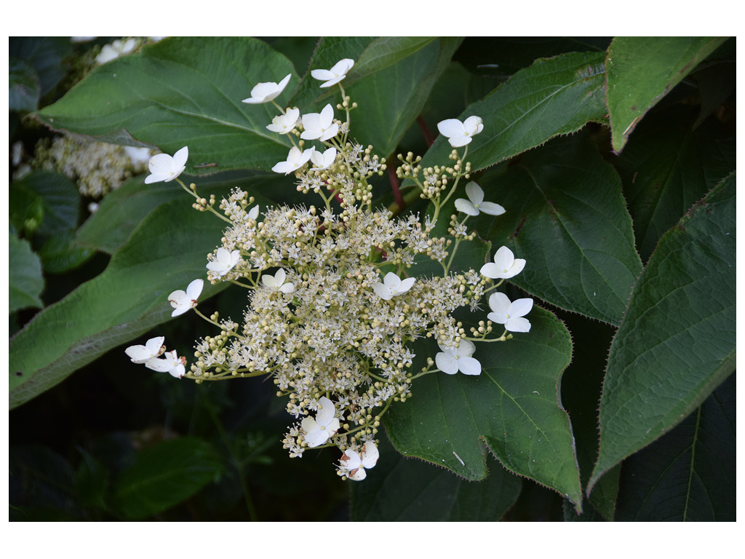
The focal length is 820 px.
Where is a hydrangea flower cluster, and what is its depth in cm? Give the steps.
Position in the image: (341, 282)
Edges: (314, 446), (353, 62)
Apparent size = √((353 − 314)² + (446 − 62)²) = 386 px
Physical size ≈ 19.0 cm
Distance from the camera = focal length × physical size / apparent size = 820 × 19.0 / 386 = 40.4 cm
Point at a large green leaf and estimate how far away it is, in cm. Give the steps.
Position in the image: (673, 332)
Edges: (588, 491), (733, 174)
Apparent size = √((733 − 588)² + (491 − 174)²) = 349 px
Physical size ≈ 16.7 cm
Distance from the camera = focal length × physical size / apparent size = 820 × 16.7 / 349 = 39.2 cm
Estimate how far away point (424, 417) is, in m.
0.42
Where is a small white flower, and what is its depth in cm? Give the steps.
Position in the image: (321, 424)
Edges: (311, 447), (332, 402)
Apparent size = √((332 − 311)² + (447 − 402)²) = 50 px
Physical size ≈ 2.4 cm
Distance from the camera = focal length × physical size / apparent size = 820 × 2.4 / 50 = 39.4 cm
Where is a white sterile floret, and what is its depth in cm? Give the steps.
Position in the image: (476, 202)
Edges: (458, 198), (503, 212)
Apparent size = √((503 − 458)² + (212 − 198)²) = 47 px
Physical size ≈ 2.6 cm
Distance from the camera = focal length × physical size / apparent size = 820 × 2.6 / 47 = 45.4 cm
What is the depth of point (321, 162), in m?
0.42
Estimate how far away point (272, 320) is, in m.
0.39
